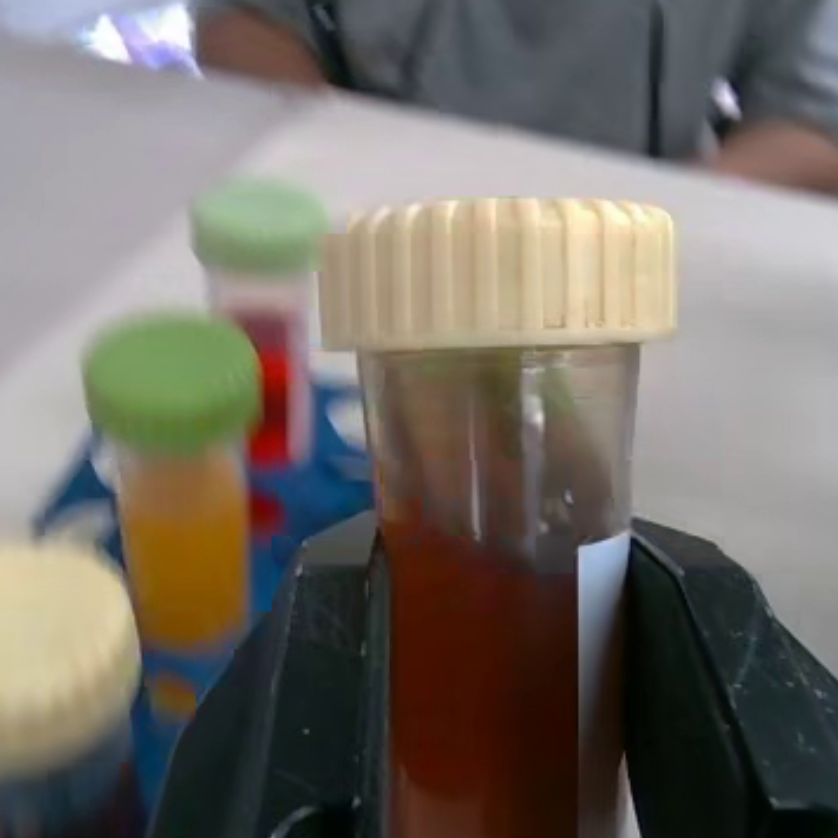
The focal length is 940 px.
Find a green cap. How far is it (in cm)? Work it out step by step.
Position in the image: (173, 381)
Endpoints: (86, 383), (258, 383)
Span in the image = 258 - 86 = 172 px
Physical span ~ 3.3 cm
Depth = focal length * physical span / span in the image = 940 * 3.3 / 172 = 18.0 cm
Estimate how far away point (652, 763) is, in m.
0.081
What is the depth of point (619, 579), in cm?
8.6
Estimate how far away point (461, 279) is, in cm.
7.3
